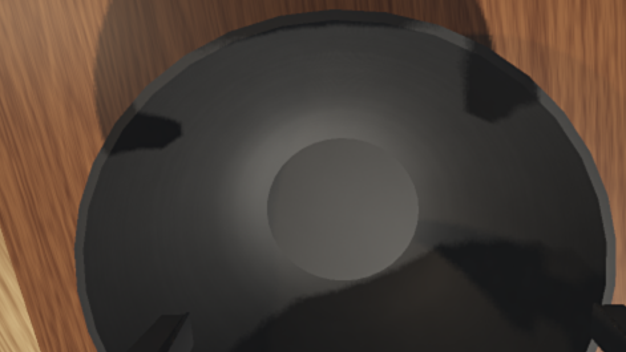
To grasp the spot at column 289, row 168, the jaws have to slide left.
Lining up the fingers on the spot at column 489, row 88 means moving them 0.037 m right and 0.057 m up.
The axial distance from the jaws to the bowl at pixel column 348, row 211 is 0.089 m.
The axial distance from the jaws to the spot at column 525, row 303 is 0.052 m.
